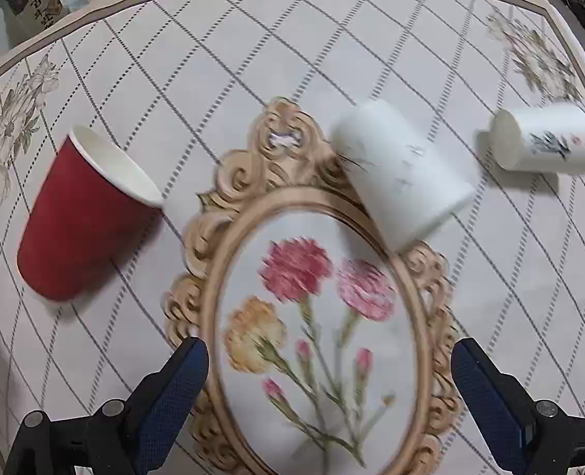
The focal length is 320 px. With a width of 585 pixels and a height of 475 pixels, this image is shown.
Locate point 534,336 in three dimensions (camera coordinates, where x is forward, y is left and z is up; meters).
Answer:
(0.213, -0.212, -0.087)

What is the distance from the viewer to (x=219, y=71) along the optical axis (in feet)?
0.818

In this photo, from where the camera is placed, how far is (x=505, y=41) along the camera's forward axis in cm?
26.5

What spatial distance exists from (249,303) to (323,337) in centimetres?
5.7

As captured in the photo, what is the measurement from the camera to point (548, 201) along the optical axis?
233 mm

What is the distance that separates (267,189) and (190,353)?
14.8 cm

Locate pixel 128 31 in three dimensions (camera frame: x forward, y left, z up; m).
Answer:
(0.262, 0.185, 0.224)

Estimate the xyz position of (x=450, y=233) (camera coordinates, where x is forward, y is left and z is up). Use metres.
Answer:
(0.227, -0.122, 0.004)

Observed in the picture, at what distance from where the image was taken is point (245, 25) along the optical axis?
0.849ft

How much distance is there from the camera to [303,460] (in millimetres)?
200

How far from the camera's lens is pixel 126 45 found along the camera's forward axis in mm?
258

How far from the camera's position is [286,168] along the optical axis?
23.5 cm

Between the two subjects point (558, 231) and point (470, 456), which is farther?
point (558, 231)

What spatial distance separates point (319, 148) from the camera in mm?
237

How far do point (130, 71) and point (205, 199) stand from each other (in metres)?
0.166

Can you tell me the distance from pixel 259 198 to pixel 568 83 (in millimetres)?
411

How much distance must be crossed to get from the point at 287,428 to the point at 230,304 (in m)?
0.101

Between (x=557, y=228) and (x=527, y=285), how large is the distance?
72 millimetres

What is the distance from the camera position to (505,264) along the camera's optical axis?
0.223 m

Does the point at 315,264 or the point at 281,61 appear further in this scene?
the point at 281,61

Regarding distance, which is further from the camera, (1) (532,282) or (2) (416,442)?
(1) (532,282)
